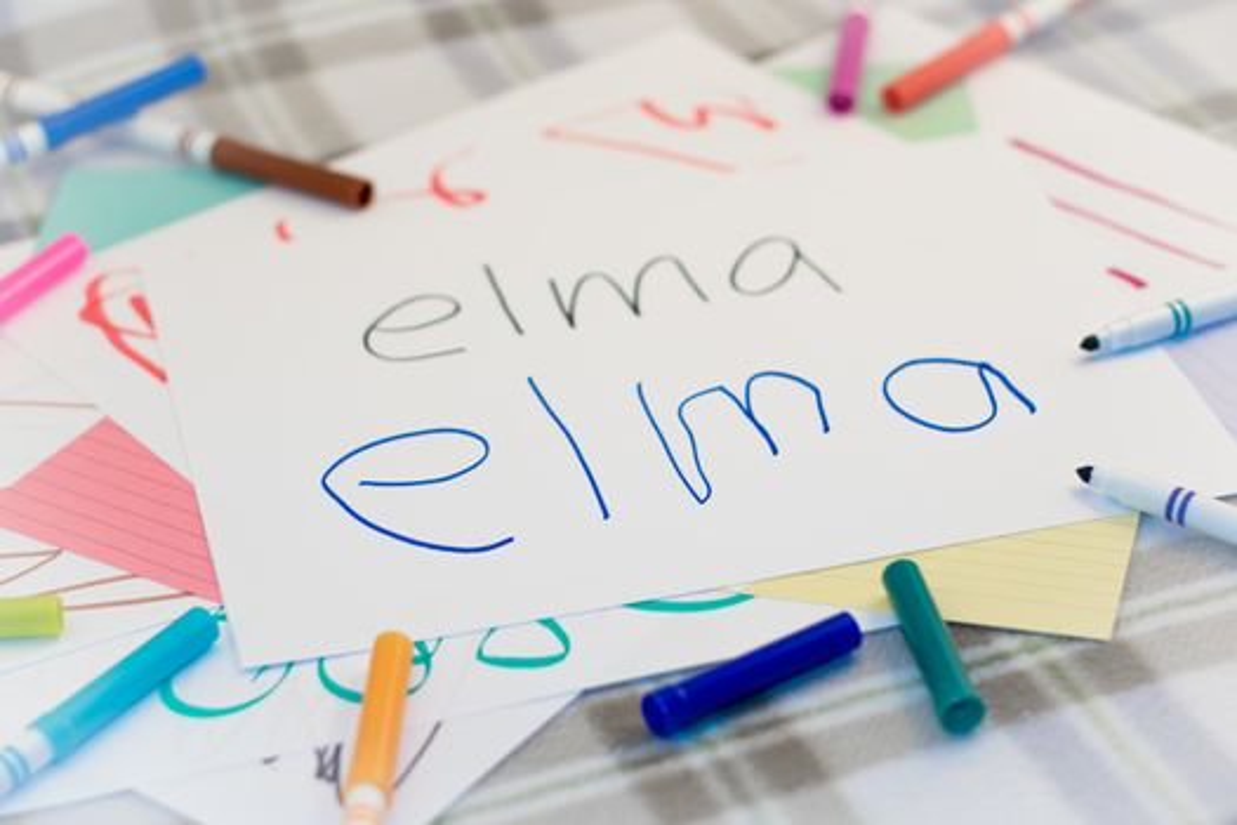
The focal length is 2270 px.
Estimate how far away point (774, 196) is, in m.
0.616
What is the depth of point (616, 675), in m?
0.489
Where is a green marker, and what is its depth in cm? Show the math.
Location: (934, 649)
Opposite edges: (894, 562), (969, 729)
Span in the image = √((969 - 894)² + (729 - 562)²) = 183 px
Real span ≈ 3.9 cm
Distance = focal length × real span / span in the image = 2270 × 3.9 / 183 = 48.4 cm
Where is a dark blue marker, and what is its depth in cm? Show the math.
Location: (748, 675)
Opposite edges: (644, 722), (858, 625)
Span in the image = √((858 - 644)² + (722 - 625)²) = 235 px
Real span ≈ 5.0 cm
Distance = focal length × real span / span in the image = 2270 × 5.0 / 235 = 48.3 cm
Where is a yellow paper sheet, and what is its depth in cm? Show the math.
Location: (997, 581)
Opposite edges: (748, 590), (1125, 576)
Span in the image = √((1125 - 748)² + (590 - 576)²) = 377 px
Real span ≈ 8.4 cm
Distance = focal length × real span / span in the image = 2270 × 8.4 / 377 = 50.6 cm
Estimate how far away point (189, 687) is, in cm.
48.9
